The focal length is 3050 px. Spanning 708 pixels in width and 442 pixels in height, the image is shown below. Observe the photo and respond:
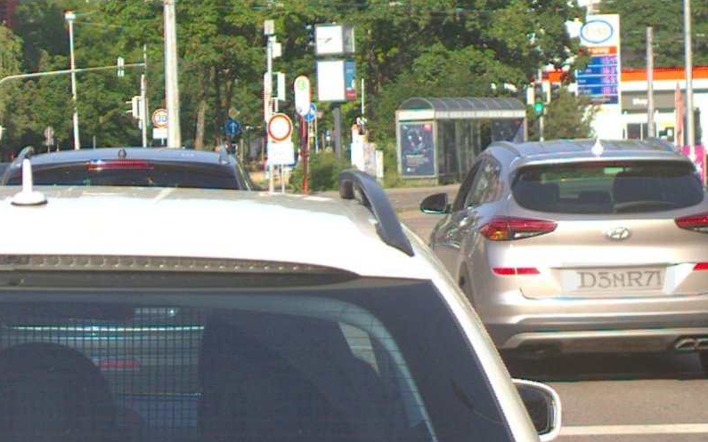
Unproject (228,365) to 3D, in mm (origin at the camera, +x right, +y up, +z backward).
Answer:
(-159, -182, -3856)

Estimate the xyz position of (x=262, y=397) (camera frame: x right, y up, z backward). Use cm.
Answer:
(-11, -21, -364)

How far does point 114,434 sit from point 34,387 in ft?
0.63

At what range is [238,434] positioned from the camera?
11.9 feet

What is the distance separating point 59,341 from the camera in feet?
12.6

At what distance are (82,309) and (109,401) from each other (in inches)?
5.3

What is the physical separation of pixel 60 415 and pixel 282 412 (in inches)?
12.7

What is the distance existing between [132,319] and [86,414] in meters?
0.15

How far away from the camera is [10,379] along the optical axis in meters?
3.80

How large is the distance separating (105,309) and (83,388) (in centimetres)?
22

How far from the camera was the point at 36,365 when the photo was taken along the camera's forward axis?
3.80 meters

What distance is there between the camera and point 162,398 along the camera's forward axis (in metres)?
3.69

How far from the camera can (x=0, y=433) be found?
11.9 ft

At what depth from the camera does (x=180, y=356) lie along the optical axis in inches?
152

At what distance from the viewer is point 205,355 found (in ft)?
12.6

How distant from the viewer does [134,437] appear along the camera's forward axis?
3.77 meters

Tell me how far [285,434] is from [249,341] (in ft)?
0.88

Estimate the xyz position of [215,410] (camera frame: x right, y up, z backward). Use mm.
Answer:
(-164, -224, -3611)
